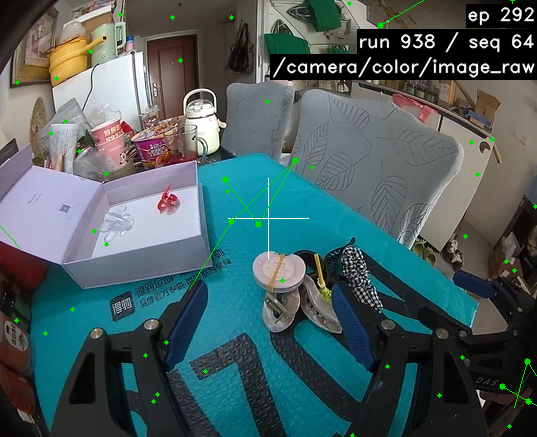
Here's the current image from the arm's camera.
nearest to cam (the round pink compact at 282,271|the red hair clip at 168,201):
the round pink compact
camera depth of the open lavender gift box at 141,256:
8 inches
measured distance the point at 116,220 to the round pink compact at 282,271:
13 inches
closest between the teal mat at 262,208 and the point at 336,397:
the point at 336,397
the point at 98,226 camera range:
12 inches
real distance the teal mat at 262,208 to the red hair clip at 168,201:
7 inches
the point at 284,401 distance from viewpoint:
6 inches
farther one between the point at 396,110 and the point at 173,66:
the point at 173,66
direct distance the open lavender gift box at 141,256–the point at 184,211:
6 inches
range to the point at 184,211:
14 inches
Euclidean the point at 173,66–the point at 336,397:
167 inches
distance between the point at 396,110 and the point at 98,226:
28 inches
